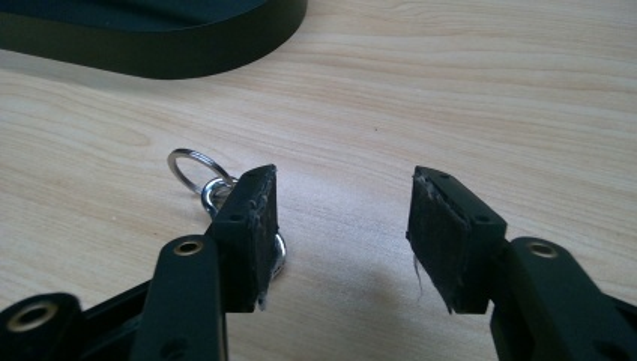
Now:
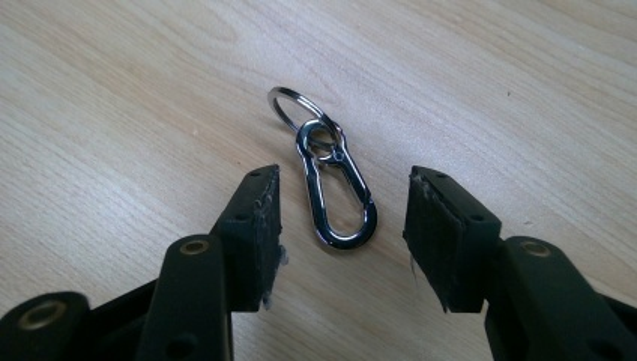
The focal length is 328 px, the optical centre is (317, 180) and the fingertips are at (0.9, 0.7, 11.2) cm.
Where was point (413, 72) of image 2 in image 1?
[296, 133]
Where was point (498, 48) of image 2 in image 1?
[357, 103]
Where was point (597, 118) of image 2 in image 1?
[450, 129]
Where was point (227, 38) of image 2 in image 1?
[142, 143]
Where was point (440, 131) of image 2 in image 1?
[327, 167]
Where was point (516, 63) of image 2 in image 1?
[374, 109]
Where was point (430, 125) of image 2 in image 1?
[316, 164]
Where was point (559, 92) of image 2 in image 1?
[414, 120]
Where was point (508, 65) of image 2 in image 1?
[369, 112]
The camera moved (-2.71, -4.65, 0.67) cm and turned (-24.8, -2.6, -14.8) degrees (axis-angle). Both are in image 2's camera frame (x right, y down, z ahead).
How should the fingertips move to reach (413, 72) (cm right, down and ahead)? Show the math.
Match in image 1: (296, 133)
Lens distortion: small
Without the rotation = (296, 133) rotated by (24.8, 2.6, 14.8) degrees = (344, -33)
Disparity in y = -33 - 72 = -105 px
Pixels from centre = -33 - 180 = -213 px
Depth = (focal length × move down - pixels from centre × move ahead) / disparity = (328 × (-4.65) - (-213) × 0.67) / (-105) = (-1525.2 - (-142.71)) / (-105) = -1382.49 / (-105) = 13.2 cm
Right of the camera = (x - centre x) × depth / focal length = (413 - 317) × 13.2 / 328 = 3.9 cm
Down from the camera = (y - centre y) × depth / focal length = (72 - 180) × 13.2 / 328 = -4.3 cm
From the fingertips = (right, down, depth) - fingertips = (3.9, -4.3, 13.2) - (0.9, 0.7, 11.2) = (3.0, -5.0, 2.0) cm
Is that point where the fingertips would close? no
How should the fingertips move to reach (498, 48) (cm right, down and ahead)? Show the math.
Match in image 1: (357, 103)
Lens distortion: small
Without the rotation = (357, 103) rotated by (24.8, 2.6, 14.8) degrees = (427, -56)
Disparity in y = -56 - 48 = -104 px
Pixels from centre = -56 - 180 = -236 px
Depth = (focal length × move down - pixels from centre × move ahead) / disparity = (328 × (-4.65) - (-236) × 0.67) / (-104) = (-1525.2 - (-158.12)) / (-104) = -1367.08 / (-104) = 13.1 cm
Right of the camera = (x - centre x) × depth / focal length = (498 - 317) × 13.1 / 328 = 7.2 cm
Down from the camera = (y - centre y) × depth / focal length = (48 - 180) × 13.1 / 328 = -5.3 cm
From the fingertips = (right, down, depth) - fingertips = (7.2, -5.3, 13.1) - (0.9, 0.7, 11.2) = (6.3, -6.0, 1.9) cm
Is that point where the fingertips would close? no
